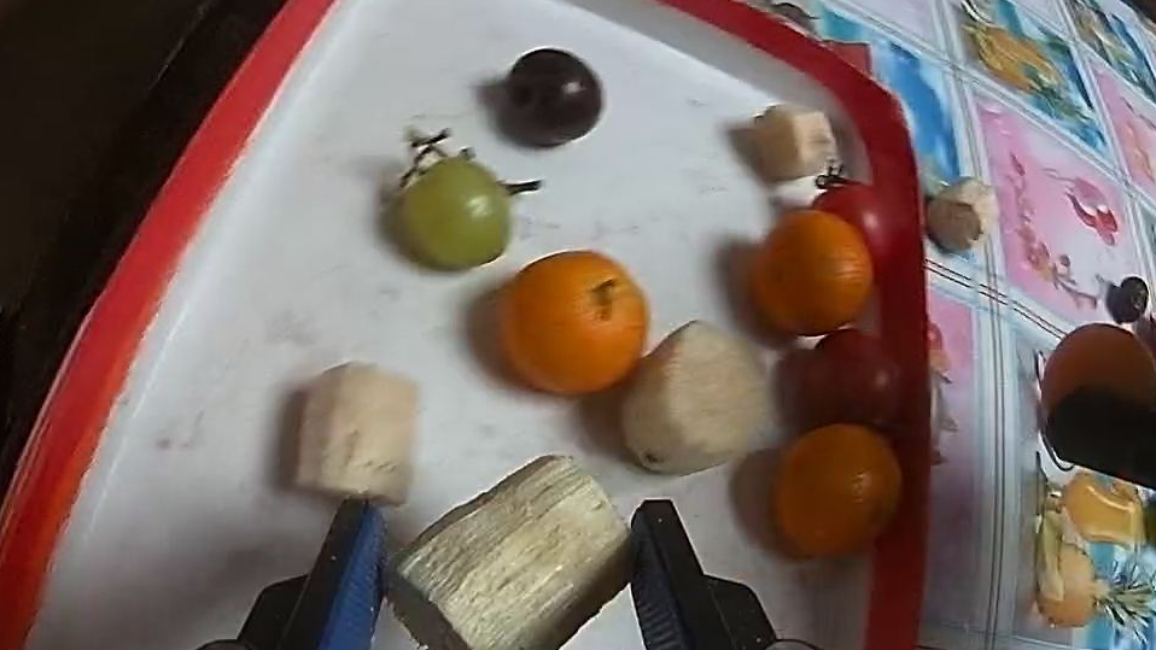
Direction in the image for moving the pale cut cylinder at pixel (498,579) to the pale sugarcane chunk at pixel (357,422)? Answer up or down. -> Up
Is the green grape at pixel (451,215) broader than 1 centimetre? -> Yes
Tell me whether the pale cut cylinder has to head closer to the camera or farther from the camera to reach the green grape. -> Farther
Judging by the image, which way, down or up, should the pale cut cylinder go to reach the green grape? -> Up
